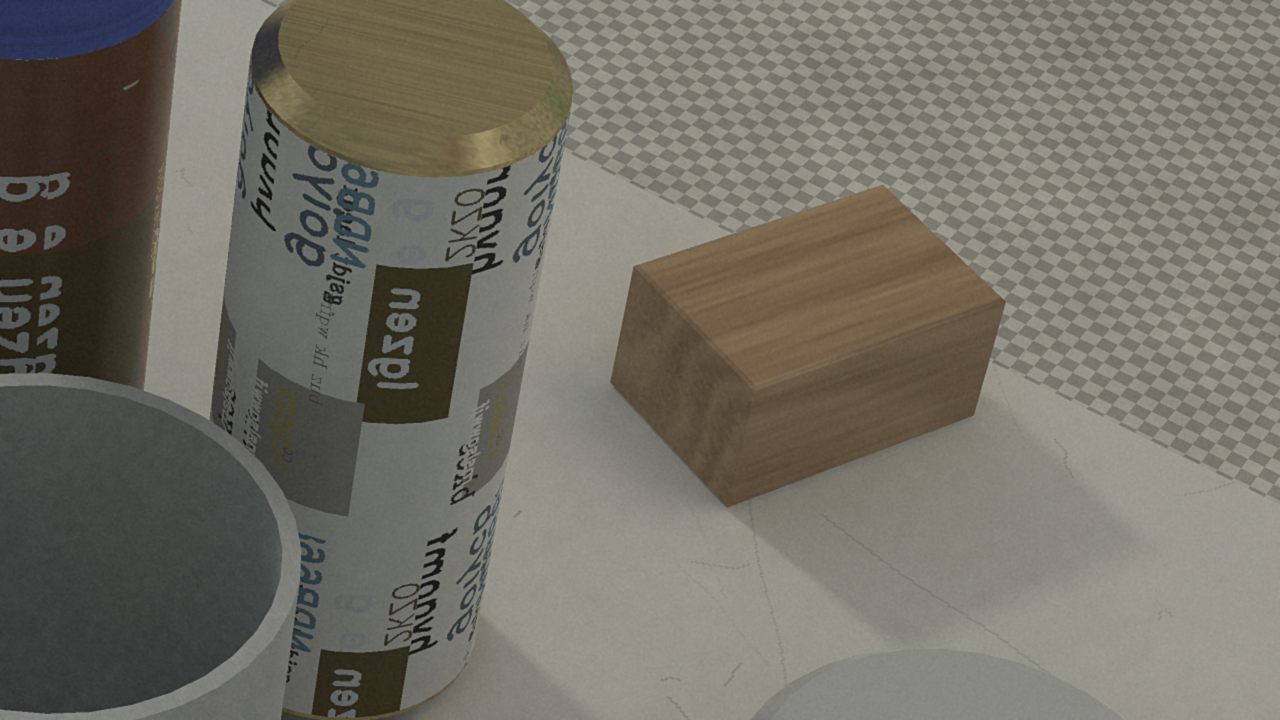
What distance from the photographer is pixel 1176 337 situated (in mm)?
1942

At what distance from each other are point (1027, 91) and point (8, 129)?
146.4 centimetres

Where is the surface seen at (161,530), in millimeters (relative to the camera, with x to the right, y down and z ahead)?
(-80, 29, 651)

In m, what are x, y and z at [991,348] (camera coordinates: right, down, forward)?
(0.071, -0.002, 0.782)

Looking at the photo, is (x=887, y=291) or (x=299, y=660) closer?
(x=299, y=660)

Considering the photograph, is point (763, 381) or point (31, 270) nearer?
point (31, 270)

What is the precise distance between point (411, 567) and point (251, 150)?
85mm

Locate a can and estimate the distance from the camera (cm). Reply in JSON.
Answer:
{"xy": [388, 318], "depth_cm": 63.5}

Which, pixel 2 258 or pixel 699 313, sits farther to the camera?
pixel 699 313

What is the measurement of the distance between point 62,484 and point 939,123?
142.9 centimetres

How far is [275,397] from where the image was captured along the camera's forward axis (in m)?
0.654

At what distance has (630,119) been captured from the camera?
6.590 feet

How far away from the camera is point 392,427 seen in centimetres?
65.1

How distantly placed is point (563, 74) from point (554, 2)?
144.6 centimetres

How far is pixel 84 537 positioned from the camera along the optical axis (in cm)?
65.7

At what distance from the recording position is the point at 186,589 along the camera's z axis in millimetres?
655

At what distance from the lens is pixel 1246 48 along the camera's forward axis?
7.041ft

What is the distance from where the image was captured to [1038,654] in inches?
29.31
